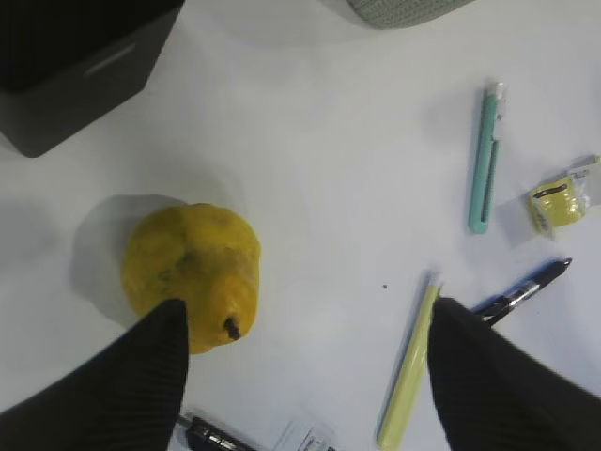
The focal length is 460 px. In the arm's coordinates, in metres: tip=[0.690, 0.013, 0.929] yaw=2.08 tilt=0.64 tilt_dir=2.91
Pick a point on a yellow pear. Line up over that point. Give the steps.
Yellow pear: pixel (194, 254)
Going straight down, the gripper lands at: (228, 303)
Gap right in the image ~ -0.009 m
Gap up in the image ~ 0.019 m
Image right, in the arm's axes = (cos(yaw), sin(yaw)) = (cos(2.08), sin(2.08)) = (-0.487, 0.873)
Image up, in the arm's axes = (-sin(yaw), cos(yaw)) = (-0.873, -0.487)
Move = gap right * image right + gap up * image up = -0.009 * (-0.487, 0.873) + 0.019 * (-0.873, -0.487) = (-0.012, -0.017) m
New position = tip + move = (0.690, 0.013) + (-0.012, -0.017) = (0.678, -0.004) m
Length of the move = sqrt((-0.012)**2 + (-0.017)**2) = 0.021 m
Lined up before moving (within 0.02 m)? 0.021 >= 0.02, so no
